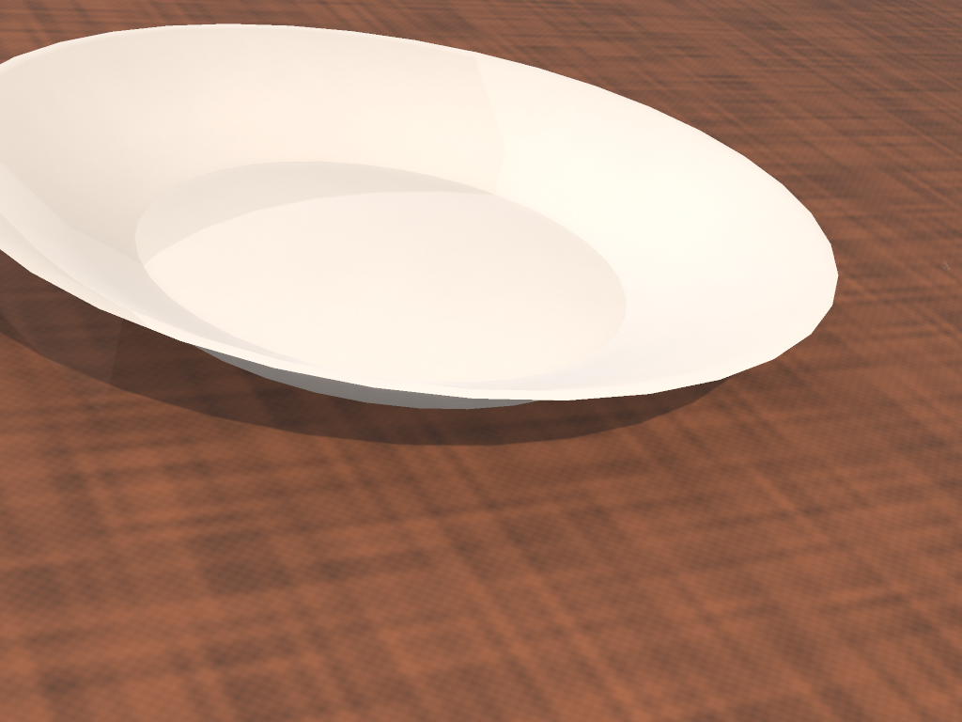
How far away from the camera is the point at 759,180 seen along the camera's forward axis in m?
0.383

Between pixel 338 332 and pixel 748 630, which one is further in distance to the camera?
pixel 338 332

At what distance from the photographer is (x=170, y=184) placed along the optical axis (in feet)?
1.216

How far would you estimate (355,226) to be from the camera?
0.369 metres

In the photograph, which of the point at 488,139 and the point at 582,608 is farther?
the point at 488,139

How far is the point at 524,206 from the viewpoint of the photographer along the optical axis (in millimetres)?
396

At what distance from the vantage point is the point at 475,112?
41.6 cm

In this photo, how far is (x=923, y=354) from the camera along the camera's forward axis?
37.1 centimetres

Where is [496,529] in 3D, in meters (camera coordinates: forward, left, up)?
(0.281, -0.003, -0.028)

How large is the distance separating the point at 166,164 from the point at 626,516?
5.64 inches

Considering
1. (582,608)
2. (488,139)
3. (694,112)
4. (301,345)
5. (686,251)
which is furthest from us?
(694,112)

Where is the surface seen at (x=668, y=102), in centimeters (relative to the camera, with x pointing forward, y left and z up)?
(49.6, -5.4, 7.5)

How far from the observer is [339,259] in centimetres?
35.3

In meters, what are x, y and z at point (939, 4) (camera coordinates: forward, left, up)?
(0.661, -0.177, 0.138)

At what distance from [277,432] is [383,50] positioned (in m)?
0.155

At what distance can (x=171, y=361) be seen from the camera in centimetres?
31.2

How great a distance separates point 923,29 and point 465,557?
41.5cm

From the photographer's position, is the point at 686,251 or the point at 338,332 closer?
the point at 338,332

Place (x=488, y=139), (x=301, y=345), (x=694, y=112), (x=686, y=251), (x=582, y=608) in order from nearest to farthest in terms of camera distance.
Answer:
(x=582, y=608) → (x=301, y=345) → (x=686, y=251) → (x=488, y=139) → (x=694, y=112)

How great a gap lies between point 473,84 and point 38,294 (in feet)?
0.451

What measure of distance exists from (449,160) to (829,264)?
0.103 m

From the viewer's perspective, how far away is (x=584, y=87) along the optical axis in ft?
1.374

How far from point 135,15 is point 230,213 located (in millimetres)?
142
